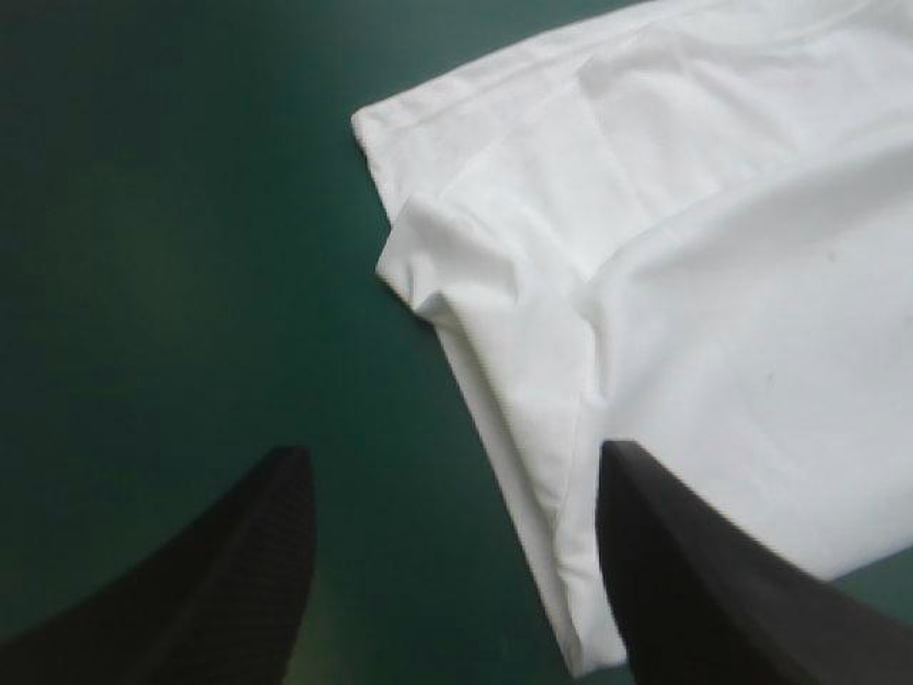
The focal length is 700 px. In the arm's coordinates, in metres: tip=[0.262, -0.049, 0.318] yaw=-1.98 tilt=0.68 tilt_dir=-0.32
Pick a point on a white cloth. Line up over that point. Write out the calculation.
White cloth: at (648, 206)
Where the gripper would land: (494, 522)
Offset right in the image: about 0.093 m
Offset up in the image: about 0.165 m
Image right, in the arm's axes = (cos(yaw), sin(yaw)) = (cos(-1.98), sin(-1.98)) = (-0.398, -0.917)
Image up, in the arm's axes = (-sin(yaw), cos(yaw)) = (0.917, -0.398)
Move = offset right * image right + offset up * image up = 0.093 * (-0.398, -0.917) + 0.165 * (0.917, -0.398) = (0.114, -0.151) m
New position = tip + move = (0.262, -0.049) + (0.114, -0.151) = (0.376, -0.200) m
Distance to move = sqrt(0.114^2 + (-0.151)^2) = 0.189 m
Lined up before moving (within 0.02 m)? 0.189 >= 0.02, so no
